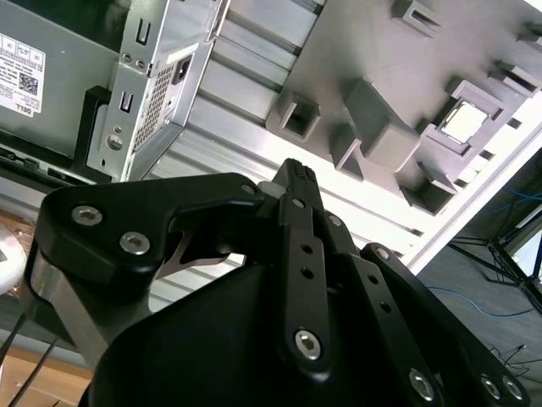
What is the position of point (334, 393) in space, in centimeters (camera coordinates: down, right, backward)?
(3.7, 1.2, -6.4)

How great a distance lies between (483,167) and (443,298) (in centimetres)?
150.8

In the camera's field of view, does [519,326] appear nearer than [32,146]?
No

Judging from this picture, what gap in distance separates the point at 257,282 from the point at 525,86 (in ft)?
1.14

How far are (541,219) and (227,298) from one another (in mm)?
1518

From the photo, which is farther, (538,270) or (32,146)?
(538,270)

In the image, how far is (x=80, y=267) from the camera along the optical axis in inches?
2.81

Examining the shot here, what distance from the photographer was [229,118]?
0.36 meters

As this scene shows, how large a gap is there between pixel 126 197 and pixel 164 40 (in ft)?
0.39

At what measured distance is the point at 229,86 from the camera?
1.121 ft

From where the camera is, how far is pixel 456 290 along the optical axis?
1.62 m

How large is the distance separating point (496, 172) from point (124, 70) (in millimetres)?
391

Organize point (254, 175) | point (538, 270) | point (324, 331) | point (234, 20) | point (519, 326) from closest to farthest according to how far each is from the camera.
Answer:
point (324, 331)
point (234, 20)
point (254, 175)
point (538, 270)
point (519, 326)

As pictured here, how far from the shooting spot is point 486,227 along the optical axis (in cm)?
140.6

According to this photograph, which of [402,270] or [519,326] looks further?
[519,326]

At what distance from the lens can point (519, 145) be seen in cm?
35.8

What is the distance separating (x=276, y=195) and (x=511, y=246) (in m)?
1.53

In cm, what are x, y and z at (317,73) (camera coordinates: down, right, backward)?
(-12.5, 4.6, -32.5)

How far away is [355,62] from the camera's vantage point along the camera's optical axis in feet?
1.04

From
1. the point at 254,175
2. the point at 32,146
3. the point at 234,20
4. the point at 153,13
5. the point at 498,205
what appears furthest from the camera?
the point at 498,205

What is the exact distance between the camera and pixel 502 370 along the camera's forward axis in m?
0.08

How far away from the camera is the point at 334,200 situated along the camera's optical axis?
407mm

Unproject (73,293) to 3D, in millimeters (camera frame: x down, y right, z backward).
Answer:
(20, -42, -71)
